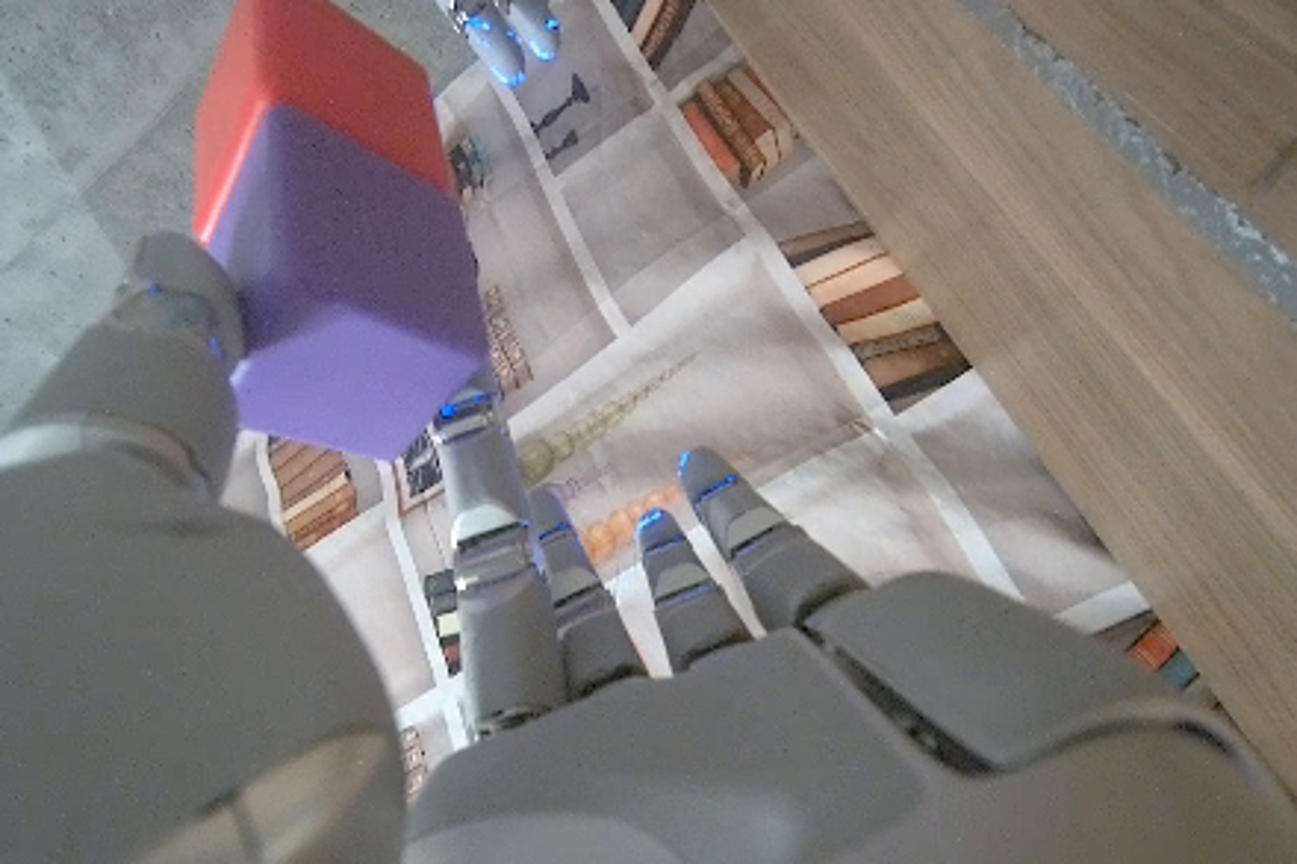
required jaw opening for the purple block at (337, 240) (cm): 5.5
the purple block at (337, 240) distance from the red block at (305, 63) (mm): 42
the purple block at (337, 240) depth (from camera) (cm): 11.7
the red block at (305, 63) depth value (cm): 13.1
